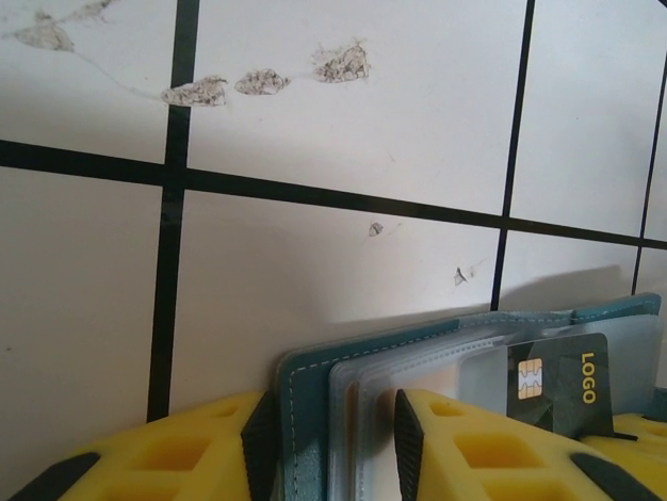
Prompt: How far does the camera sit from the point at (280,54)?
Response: Approximately 3.4 inches.

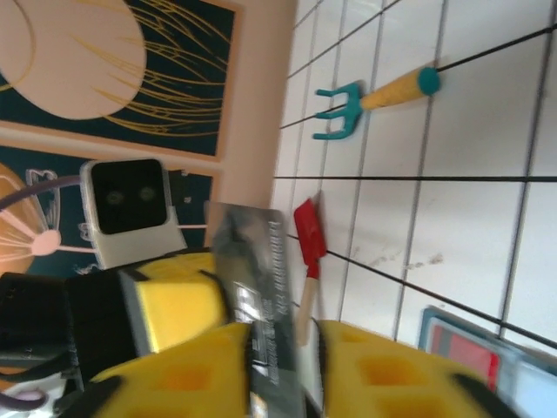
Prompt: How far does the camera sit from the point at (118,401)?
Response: Approximately 2.2 inches.

